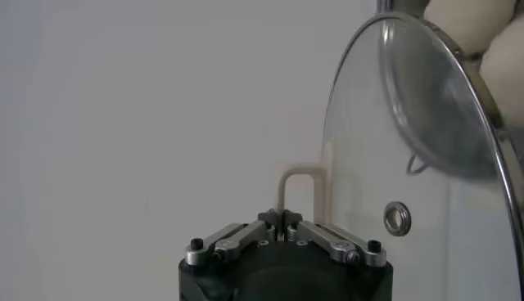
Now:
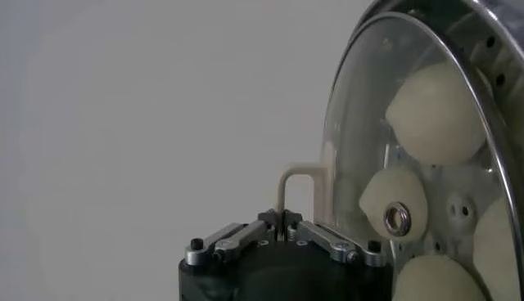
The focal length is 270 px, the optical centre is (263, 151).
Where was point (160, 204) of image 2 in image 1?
[185, 106]
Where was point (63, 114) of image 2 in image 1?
[76, 16]
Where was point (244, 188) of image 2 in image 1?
[271, 86]
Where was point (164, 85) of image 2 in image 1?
out of view
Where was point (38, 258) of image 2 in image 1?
[66, 168]
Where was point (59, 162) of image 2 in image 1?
[77, 68]
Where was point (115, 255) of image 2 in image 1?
[142, 162]
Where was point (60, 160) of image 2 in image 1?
[79, 67]
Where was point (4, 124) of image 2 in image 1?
[16, 30]
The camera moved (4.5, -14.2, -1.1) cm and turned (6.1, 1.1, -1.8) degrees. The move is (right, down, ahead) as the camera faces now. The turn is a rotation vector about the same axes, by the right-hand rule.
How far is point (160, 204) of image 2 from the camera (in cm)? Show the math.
Same point in image 1: (185, 106)
Lens distortion: small
Without the rotation = (185, 106) rotated by (-6.1, -1.1, 1.8) degrees = (181, 132)
Parallax in y = 132 - 204 = -72 px
Pixels from centre = 132 - 151 = -19 px
Depth = (focal length * move down - pixels from centre * move ahead) / parallax = (270 * (-14.2) - (-19) * (-1.1)) / (-72) = (-3834 - 20.9) / (-72) = -3854.9 / (-72) = 53.5 cm
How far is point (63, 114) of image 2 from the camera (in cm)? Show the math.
Same point in image 1: (76, 16)
Lens distortion: small
Without the rotation = (76, 16) rotated by (-6.1, -1.1, 1.8) degrees = (81, 43)
Parallax in y = 43 - 114 = -71 px
Pixels from centre = 43 - 151 = -108 px
Depth = (focal length * move down - pixels from centre * move ahead) / parallax = (270 * (-14.2) - (-108) * (-1.1)) / (-71) = (-3834 - 118.8) / (-71) = -3952.8 / (-71) = 55.7 cm
